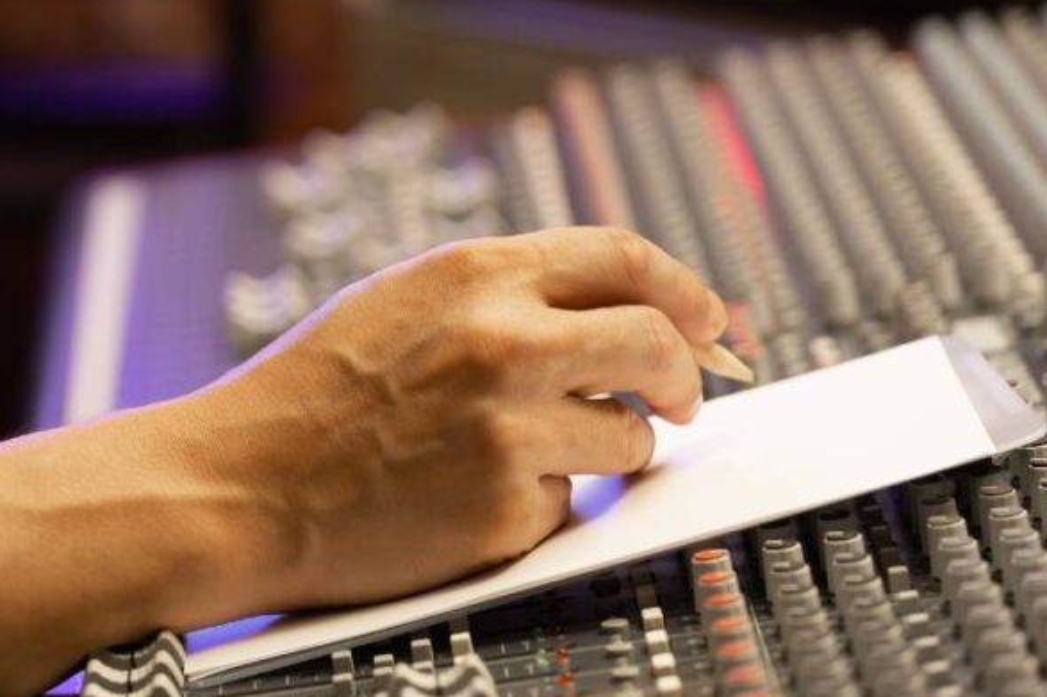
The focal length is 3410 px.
Operator: Work out how far the white paper sheet at <707, 491> is from the camera's viewpoint. [cm]
Robot: The range from the camera to the white paper sheet at <707, 491> is 99.2 centimeters.
